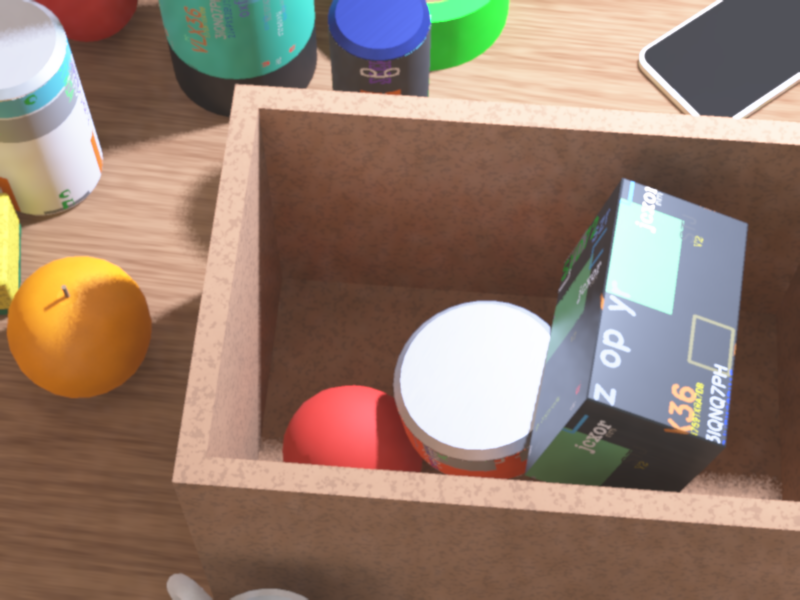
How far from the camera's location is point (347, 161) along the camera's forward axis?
30.12 inches

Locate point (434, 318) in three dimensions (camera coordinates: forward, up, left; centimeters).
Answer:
(76.6, -0.9, -1.7)

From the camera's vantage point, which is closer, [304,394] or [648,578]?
[648,578]

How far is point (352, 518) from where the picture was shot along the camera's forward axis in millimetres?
665

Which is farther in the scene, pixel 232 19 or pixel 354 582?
pixel 232 19

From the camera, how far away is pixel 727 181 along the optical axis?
0.753m

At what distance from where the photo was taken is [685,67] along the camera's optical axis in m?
0.939

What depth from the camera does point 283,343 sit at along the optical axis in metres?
0.859

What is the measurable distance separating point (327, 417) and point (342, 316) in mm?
114

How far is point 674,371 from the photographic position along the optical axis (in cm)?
66.4

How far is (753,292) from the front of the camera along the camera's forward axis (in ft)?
2.782

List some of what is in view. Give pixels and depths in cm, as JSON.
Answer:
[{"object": "box", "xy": [641, 346], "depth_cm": 66.6}]

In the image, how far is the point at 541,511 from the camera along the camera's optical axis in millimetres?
639

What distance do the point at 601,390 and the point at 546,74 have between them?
1.136ft

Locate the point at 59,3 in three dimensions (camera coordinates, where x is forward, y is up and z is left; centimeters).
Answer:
(91.3, 17.3, 19.9)

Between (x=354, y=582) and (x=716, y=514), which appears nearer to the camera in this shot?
(x=716, y=514)

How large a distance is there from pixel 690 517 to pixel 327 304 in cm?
29.5

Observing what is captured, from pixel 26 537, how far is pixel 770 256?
413 millimetres
